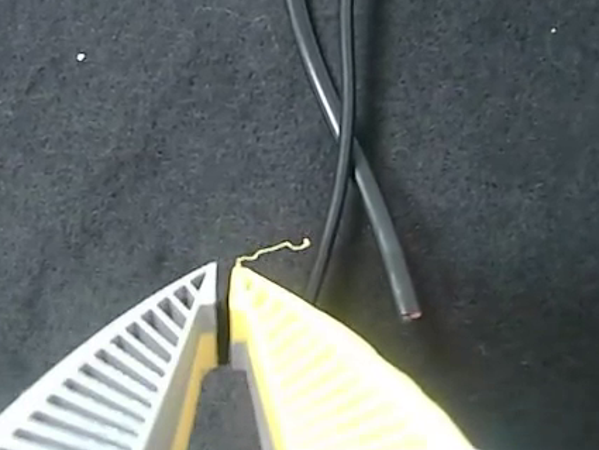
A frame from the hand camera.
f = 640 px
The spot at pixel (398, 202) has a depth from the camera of 6 inches.
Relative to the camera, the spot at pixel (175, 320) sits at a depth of 5 inches.
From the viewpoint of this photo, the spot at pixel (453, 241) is 6 inches away.
